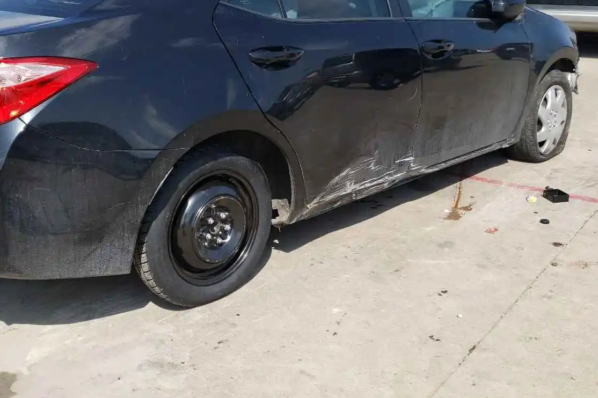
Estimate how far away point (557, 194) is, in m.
4.535
